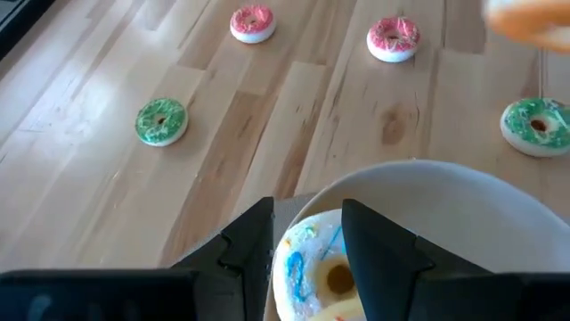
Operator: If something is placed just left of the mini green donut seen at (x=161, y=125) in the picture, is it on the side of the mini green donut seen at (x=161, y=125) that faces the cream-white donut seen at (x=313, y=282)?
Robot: no
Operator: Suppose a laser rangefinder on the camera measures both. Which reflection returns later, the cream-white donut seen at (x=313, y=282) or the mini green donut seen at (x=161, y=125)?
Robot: the mini green donut
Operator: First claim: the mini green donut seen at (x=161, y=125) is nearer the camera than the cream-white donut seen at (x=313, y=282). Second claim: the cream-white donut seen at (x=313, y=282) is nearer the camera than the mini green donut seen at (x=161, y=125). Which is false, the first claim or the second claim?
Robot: the first claim
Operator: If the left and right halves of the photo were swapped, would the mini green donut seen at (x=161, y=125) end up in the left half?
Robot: no
